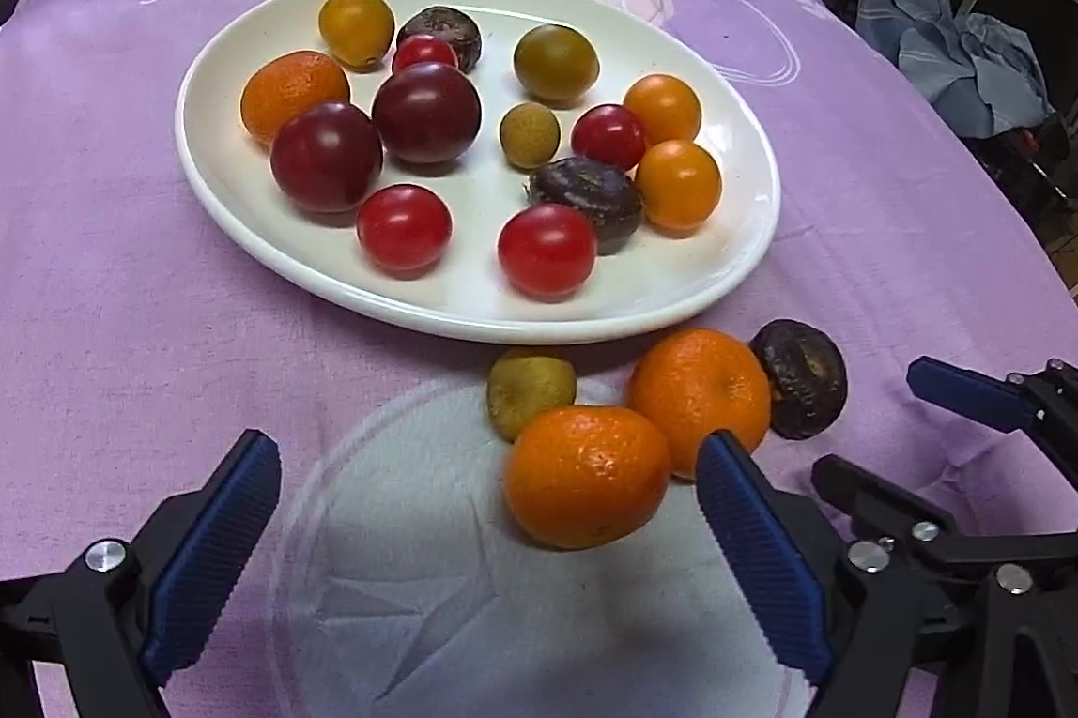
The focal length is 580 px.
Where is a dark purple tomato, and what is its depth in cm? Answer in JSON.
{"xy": [325, 151], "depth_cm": 18.1}
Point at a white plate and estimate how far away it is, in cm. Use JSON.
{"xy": [331, 257], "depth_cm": 19.1}
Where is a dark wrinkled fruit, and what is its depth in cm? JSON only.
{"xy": [800, 359], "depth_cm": 17.9}
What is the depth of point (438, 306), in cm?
18.6
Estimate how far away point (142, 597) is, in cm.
6.4
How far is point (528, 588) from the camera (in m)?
0.144
